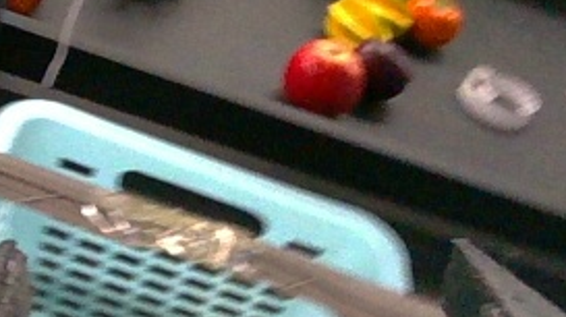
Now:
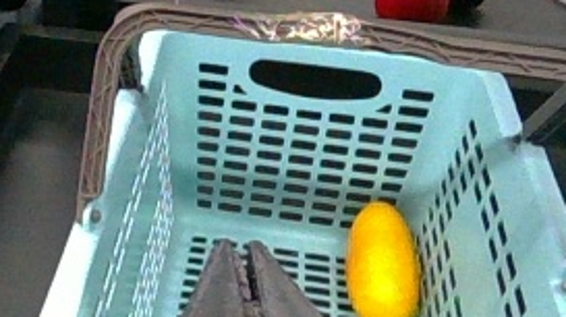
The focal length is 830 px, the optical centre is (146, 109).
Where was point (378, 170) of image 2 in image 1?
[239, 316]
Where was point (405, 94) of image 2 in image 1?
[289, 245]
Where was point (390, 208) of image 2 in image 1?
out of view
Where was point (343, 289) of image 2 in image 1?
out of view
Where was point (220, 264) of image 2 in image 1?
on the gripper
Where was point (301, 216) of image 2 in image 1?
out of view
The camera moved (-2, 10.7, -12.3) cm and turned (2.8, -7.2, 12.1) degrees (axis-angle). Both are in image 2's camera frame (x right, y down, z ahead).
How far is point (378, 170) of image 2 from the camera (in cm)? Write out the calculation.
Match in image 1: (239, 316)
Lens distortion: small
With the camera's turn undone = (239, 316) rotated by (-2.8, 7.2, -12.1) degrees = (396, 329)
Disparity in y = 329 − 170 = 159 px
Pixels from centre = 329 − 109 = 220 px
Depth = (focal length × move down − pixels from centre × move ahead) / disparity = (830 × 10.7 − 220 × (-12.3)) / 159 = (8881 − (-2706)) / 159 = 11587 / 159 = 72.9 cm
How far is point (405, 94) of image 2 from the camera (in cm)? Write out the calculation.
Match in image 1: (289, 245)
Lens distortion: small
With the camera's turn undone = (289, 245) rotated by (-2.8, 7.2, -12.1) degrees = (432, 246)
Disparity in y = 246 − 94 = 152 px
Pixels from centre = 246 − 109 = 137 px
Depth = (focal length × move down − pixels from centre × move ahead) / disparity = (830 × 10.7 − 137 × (-12.3)) / 152 = (8881 − (-1685.1)) / 152 = 10566.1 / 152 = 69.5 cm
